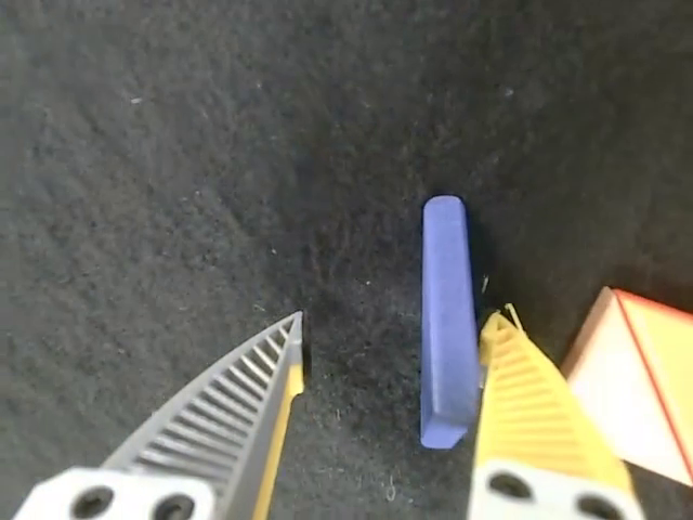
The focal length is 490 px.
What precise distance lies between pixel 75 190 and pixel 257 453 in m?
0.102

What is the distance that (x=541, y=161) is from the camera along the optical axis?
0.117 metres

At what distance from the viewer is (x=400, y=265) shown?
0.431 feet

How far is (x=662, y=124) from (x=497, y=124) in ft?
0.116

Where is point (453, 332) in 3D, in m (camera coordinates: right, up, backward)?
(0.024, -0.016, -0.110)

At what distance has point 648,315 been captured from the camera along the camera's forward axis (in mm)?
114

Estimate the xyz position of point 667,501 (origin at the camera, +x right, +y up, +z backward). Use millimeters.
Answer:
(87, -65, -131)

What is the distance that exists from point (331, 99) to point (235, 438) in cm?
8.2

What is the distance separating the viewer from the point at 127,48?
131 millimetres

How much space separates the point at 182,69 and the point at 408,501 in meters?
0.140

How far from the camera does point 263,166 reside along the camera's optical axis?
131 millimetres

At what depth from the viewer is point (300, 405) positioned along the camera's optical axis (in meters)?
0.149

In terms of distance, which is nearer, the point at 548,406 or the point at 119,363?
the point at 548,406

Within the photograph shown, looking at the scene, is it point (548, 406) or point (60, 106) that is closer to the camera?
point (548, 406)

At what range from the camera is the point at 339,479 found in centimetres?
15.4

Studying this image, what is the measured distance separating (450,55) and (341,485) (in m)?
0.128

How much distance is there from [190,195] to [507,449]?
0.102m

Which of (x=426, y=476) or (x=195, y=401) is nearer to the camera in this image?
(x=195, y=401)

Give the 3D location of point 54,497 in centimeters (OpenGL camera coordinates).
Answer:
(-4.2, -3.4, -7.0)

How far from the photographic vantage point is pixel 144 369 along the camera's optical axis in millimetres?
158

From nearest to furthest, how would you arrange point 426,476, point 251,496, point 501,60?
point 251,496, point 501,60, point 426,476

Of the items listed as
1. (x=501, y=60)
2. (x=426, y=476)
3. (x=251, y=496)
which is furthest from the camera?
(x=426, y=476)

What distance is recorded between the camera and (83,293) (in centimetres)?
15.5
